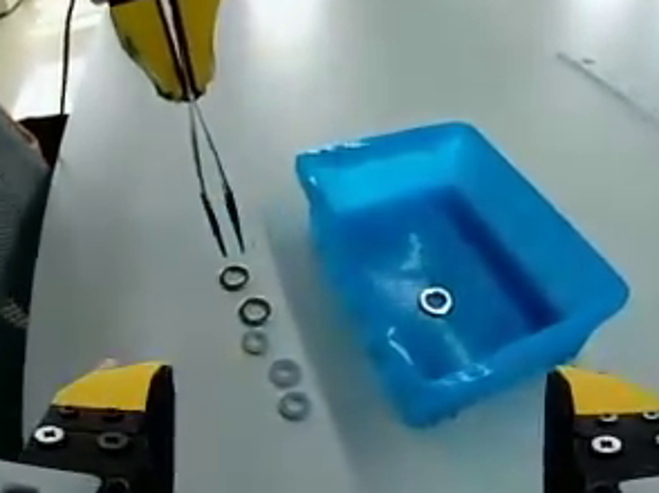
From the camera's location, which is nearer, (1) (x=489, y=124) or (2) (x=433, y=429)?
(2) (x=433, y=429)

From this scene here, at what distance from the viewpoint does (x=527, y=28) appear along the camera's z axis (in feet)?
1.874

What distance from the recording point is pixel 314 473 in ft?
0.655

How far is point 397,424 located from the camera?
0.216m

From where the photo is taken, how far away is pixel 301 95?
43.2cm

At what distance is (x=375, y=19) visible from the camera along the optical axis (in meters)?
0.581

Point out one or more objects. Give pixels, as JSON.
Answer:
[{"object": "tweezers", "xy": [209, 211]}]

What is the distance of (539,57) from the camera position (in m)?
0.499

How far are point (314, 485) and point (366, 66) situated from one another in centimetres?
41.3

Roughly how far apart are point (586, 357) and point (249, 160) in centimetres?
27.4

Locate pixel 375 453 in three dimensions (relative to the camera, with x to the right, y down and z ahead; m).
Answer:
(0.019, 0.098, 0.206)

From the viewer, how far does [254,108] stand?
1.370 feet

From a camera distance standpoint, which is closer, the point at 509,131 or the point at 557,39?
the point at 509,131

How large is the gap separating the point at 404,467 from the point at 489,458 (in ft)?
0.131

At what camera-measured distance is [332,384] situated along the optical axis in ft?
0.763

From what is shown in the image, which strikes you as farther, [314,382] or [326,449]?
[314,382]

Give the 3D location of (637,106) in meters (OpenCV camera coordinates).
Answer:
(0.335, -0.140, 0.420)

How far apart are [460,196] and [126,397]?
0.825 ft
